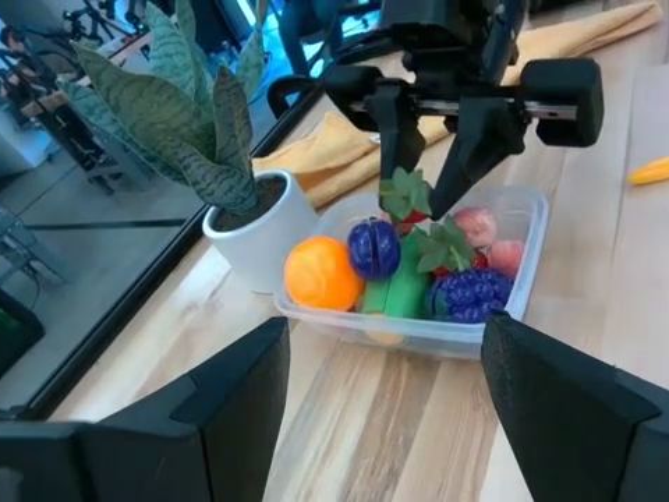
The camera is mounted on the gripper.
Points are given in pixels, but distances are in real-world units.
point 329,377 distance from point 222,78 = 22 cm
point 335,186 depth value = 49 cm
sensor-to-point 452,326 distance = 24 cm
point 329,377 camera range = 32 cm
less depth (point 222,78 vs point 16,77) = point 222,78
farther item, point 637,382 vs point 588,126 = point 588,126
